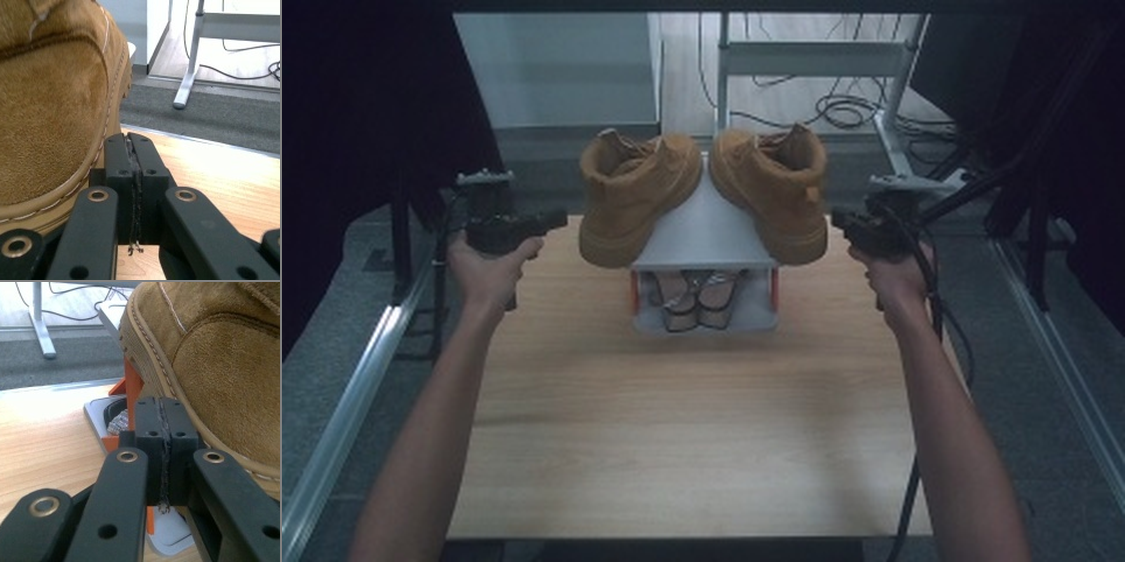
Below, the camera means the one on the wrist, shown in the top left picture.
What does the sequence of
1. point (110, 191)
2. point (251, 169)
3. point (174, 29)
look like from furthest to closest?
point (174, 29)
point (251, 169)
point (110, 191)

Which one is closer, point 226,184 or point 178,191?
point 178,191

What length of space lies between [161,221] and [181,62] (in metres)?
1.87

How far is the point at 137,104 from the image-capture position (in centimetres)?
151.9

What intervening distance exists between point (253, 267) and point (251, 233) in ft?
0.99

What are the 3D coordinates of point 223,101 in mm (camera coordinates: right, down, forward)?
(469, -217, 1527)

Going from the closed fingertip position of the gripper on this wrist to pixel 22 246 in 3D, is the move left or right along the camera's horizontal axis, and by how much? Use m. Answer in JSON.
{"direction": "left", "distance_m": 0.020}

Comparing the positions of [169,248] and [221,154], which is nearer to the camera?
[169,248]

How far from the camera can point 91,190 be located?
71 mm

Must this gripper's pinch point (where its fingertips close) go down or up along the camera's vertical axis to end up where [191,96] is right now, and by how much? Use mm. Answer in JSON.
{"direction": "up", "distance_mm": 267}

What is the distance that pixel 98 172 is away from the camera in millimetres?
92

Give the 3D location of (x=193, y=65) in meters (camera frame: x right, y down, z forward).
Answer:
(0.325, -0.464, 1.646)

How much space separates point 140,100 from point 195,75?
1.369 ft

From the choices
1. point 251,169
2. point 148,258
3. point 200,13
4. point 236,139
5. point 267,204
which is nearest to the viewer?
point 148,258

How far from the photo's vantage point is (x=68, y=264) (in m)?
0.05

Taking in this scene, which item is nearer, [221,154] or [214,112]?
[221,154]

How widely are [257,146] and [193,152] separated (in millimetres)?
995

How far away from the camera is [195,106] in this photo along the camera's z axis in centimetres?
150.2

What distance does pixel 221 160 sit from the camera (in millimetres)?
399

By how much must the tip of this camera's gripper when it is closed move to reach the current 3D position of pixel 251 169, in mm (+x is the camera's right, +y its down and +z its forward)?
(164, 36, 274)

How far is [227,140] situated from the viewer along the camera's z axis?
131.3cm

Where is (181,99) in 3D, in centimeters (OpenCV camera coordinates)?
(22.9, -22.9, 148.7)

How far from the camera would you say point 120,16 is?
4.933 ft

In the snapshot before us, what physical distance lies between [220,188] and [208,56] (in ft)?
5.56

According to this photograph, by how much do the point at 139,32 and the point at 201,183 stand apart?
138.0 centimetres

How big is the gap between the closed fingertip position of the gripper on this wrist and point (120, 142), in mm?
6

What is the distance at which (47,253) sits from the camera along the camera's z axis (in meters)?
0.06
